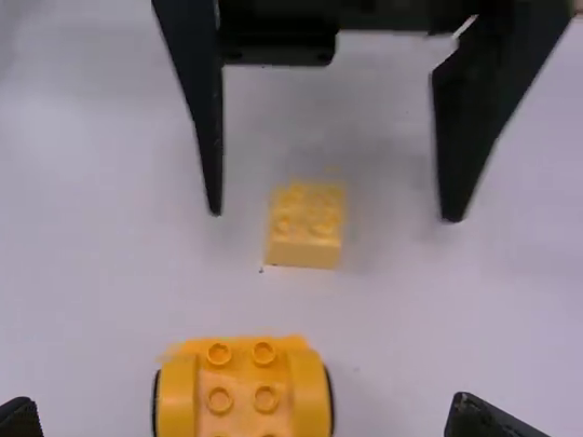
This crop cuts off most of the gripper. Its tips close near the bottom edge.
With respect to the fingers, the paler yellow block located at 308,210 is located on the right.
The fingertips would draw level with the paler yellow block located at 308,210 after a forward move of 11 cm.
